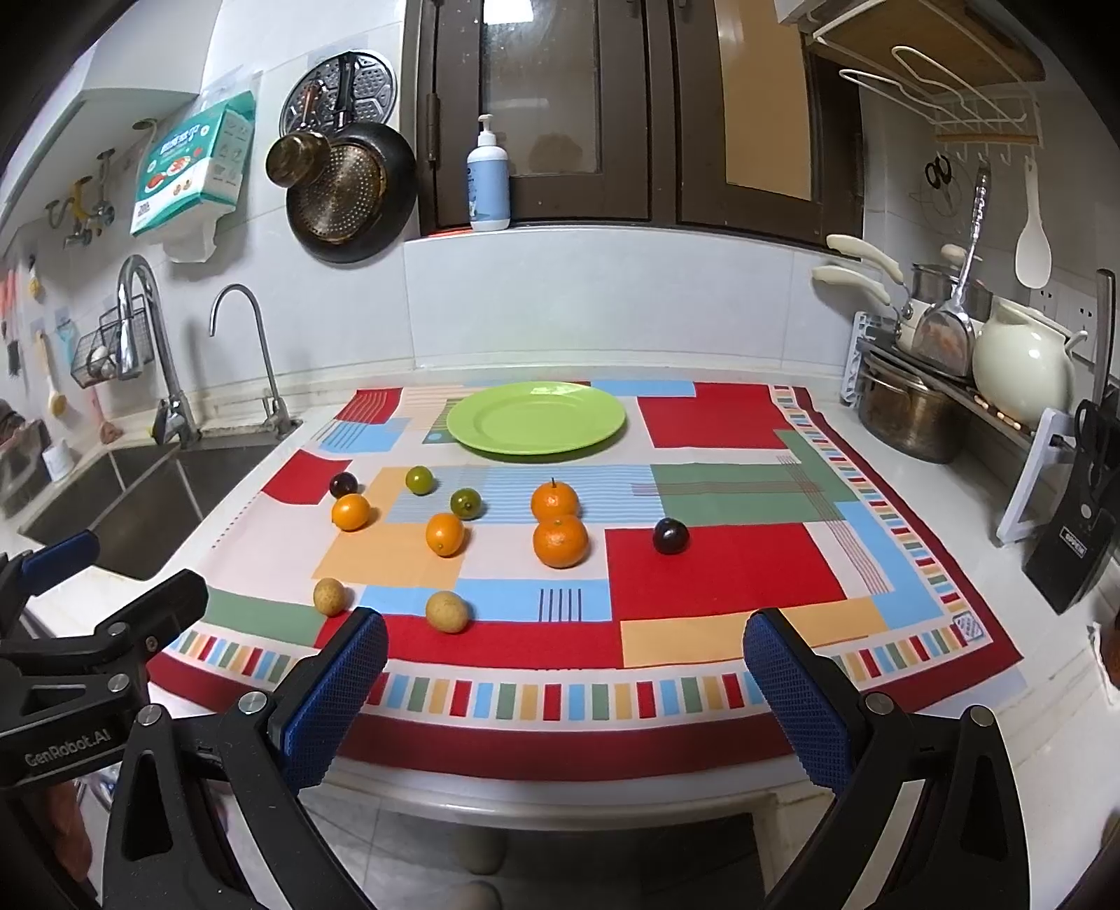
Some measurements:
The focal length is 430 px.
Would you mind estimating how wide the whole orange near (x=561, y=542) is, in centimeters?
4.0
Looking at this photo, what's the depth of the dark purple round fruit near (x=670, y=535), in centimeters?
32.1
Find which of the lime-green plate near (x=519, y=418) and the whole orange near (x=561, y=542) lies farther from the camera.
lime-green plate
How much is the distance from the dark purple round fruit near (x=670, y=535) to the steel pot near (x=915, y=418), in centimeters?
43.9
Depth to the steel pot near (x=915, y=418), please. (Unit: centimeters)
44.6
